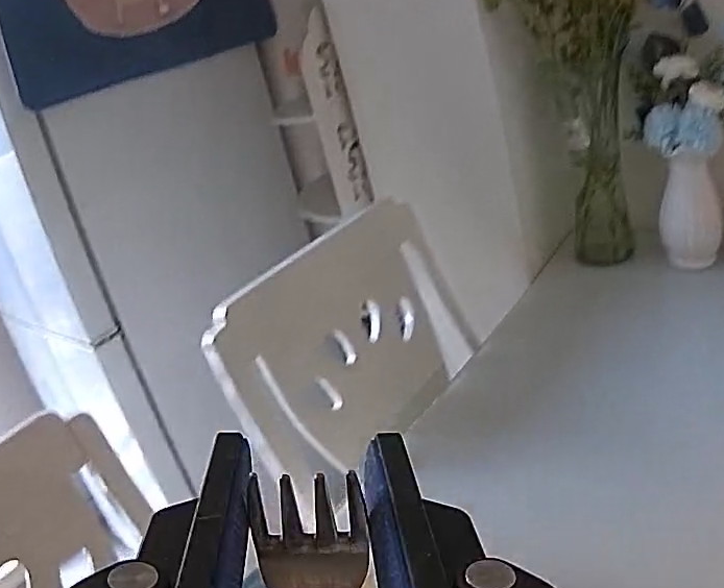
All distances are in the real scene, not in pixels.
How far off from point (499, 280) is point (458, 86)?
282mm

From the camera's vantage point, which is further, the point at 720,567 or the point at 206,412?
the point at 206,412

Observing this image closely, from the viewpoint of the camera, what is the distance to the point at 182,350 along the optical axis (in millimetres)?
1118

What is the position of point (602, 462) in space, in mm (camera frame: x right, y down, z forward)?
(218, 150, 536)

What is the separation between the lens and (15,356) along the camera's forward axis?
4.735ft

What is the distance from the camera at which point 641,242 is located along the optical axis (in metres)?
0.900

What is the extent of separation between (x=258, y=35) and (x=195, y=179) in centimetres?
30.8

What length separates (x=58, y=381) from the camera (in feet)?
3.948

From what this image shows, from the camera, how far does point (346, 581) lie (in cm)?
10.4

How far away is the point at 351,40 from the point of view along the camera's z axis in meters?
0.879

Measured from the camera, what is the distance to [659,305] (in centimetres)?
74.5

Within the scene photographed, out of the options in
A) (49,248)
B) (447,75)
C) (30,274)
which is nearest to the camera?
(447,75)

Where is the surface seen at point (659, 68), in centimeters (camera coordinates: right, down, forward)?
(39.5, -29.1, 74.1)

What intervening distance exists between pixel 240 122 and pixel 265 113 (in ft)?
0.214

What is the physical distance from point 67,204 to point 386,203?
0.499 metres

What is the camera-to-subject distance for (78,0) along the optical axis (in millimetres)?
852

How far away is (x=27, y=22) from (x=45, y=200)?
0.279m

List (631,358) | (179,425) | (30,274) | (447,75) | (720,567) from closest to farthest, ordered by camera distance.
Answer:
1. (720,567)
2. (631,358)
3. (447,75)
4. (30,274)
5. (179,425)

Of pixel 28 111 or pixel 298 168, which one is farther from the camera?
pixel 298 168

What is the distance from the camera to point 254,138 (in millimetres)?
1190

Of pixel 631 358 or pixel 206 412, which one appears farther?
pixel 206 412

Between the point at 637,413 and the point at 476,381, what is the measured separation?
19.0 centimetres

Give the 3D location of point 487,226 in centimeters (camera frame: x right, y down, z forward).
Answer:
(17.7, -9.3, 88.7)
